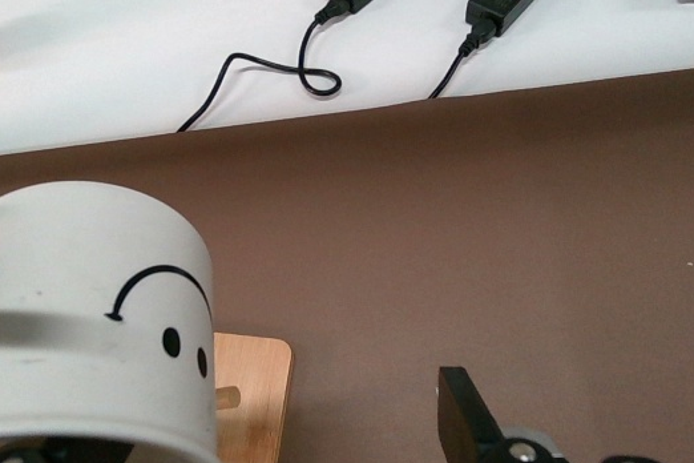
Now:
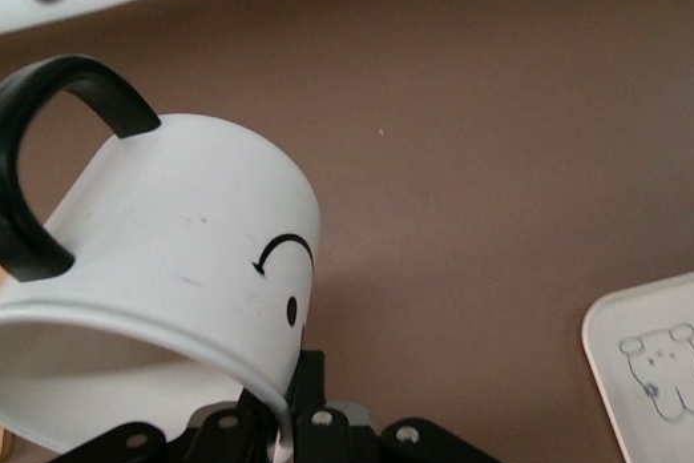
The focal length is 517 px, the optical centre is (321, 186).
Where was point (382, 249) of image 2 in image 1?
out of view
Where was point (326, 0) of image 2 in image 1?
[610, 122]
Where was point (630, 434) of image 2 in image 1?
out of view
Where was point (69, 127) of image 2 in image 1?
[342, 214]
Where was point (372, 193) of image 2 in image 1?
[688, 332]
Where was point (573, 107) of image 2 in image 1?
out of view
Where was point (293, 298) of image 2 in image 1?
moved
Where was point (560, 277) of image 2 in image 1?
out of view
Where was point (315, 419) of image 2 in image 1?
on the gripper
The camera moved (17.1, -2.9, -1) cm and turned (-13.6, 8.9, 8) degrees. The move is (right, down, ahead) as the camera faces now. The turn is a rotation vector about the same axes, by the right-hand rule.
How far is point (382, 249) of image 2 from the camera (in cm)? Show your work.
Match in image 1: out of view, so can't triangulate
Depth ≈ 42.1 cm
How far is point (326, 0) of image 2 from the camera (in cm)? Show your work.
Match in image 1: (610, 122)
Lens distortion: small
With the camera's turn undone = (610, 122) rotated by (13.6, -8.9, -8) degrees = (508, -34)
Parallax in x = 508 - 326 = 182 px
Pixels from centre = 508 - 321 = 187 px
Depth = (focal length × move right - pixels from centre × move ahead) / parallax = (517 × 17.1 - 187 × (-1)) / 182 = (8840.7 - (-187)) / 182 = 9027.7 / 182 = 49.6 cm
